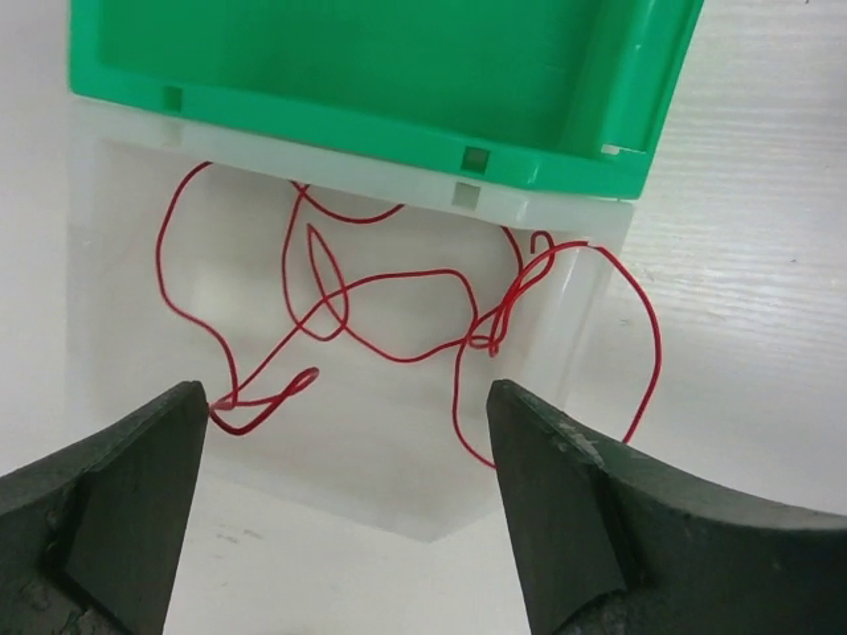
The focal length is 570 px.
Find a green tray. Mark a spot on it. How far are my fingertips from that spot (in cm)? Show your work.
Where the fingertips would meet: pixel (345, 390), depth ≈ 14.9 cm
Green tray: pixel (502, 91), depth ≈ 21.4 cm
Forward = object depth − fingertip depth = 21.4 − 14.9 = 6.5 cm
Right of the fingertips ≈ 5.8 cm
Down from the fingertips ≈ -10.4 cm
Total distance = √(forward² + right² + down²) = √(6.5² + 5.8² + (-10.4)²) = 13.6 cm
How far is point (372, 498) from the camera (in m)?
0.285
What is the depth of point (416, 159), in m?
0.154
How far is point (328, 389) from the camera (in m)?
0.269
